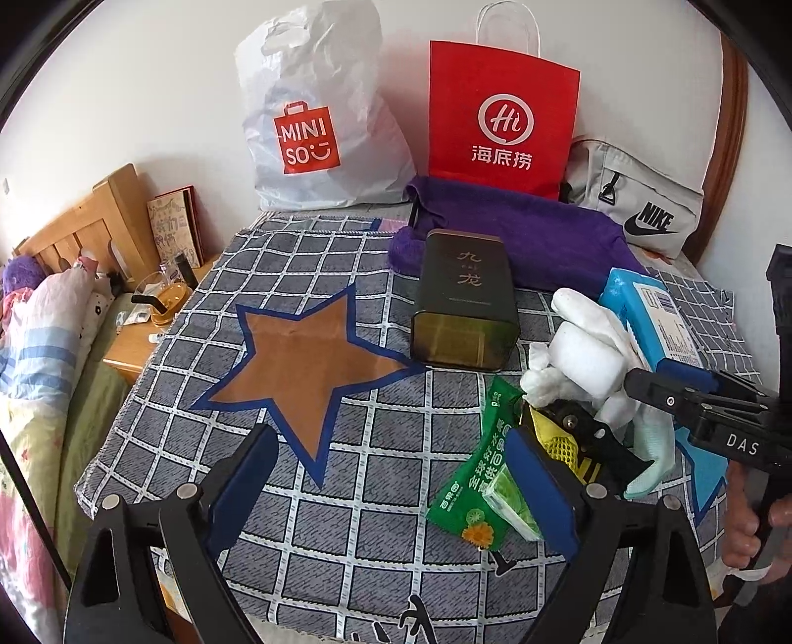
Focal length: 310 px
Looking at the white plastic bag near (325, 141) and the green snack bag near (460, 510), the camera sits closer to the green snack bag.
Comparing the red paper bag near (501, 108) with the white foam block near (587, 360), the object at greater depth is the red paper bag.
A gripper closing on the dark tin box needs an opening of about 2.9 inches.
